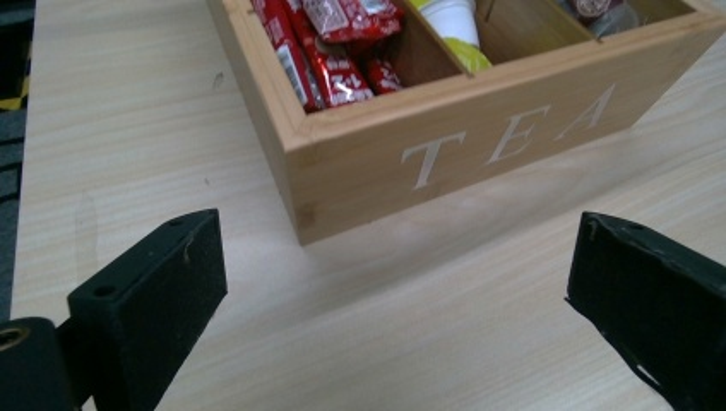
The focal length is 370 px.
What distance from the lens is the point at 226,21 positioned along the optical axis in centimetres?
17.4

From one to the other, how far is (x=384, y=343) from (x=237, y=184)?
113 mm

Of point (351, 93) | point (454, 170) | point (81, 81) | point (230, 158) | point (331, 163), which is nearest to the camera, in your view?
point (331, 163)

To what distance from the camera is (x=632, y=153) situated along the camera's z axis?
23.2 cm

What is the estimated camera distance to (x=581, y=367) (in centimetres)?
16.3

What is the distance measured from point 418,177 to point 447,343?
0.251 feet

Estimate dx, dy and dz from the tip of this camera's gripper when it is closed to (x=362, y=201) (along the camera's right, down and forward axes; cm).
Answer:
(-1.0, -1.0, 5.9)

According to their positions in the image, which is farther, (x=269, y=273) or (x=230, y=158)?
(x=230, y=158)

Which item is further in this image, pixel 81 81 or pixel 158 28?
pixel 158 28

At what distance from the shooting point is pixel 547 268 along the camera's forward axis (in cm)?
18.7

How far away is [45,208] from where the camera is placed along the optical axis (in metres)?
0.19

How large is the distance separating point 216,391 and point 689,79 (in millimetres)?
368

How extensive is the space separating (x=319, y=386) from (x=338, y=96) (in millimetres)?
122

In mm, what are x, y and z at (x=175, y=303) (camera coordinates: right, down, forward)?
(-36, 19, 71)

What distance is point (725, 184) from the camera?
224 mm

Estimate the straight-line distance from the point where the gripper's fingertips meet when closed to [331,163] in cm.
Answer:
4.1

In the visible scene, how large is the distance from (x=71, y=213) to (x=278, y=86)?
0.14 metres

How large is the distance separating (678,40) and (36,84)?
0.36m

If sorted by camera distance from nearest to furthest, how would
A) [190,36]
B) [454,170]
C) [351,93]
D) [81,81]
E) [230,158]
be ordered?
[351,93] < [454,170] < [230,158] < [81,81] < [190,36]

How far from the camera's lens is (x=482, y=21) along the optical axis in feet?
0.74

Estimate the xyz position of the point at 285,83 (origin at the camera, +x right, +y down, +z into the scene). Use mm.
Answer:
(-29, -46, 139)

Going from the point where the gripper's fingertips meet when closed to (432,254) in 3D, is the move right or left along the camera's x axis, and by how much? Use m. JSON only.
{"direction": "right", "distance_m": 0.025}

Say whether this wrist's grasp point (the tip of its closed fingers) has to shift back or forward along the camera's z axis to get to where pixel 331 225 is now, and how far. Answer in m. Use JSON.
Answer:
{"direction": "forward", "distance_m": 0.065}

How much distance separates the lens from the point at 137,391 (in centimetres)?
6.2

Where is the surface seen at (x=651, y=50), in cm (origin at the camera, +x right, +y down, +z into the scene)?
(13.4, -7.2, 17.2)

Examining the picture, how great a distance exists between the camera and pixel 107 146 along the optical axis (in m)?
0.21

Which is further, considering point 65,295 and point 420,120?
point 65,295
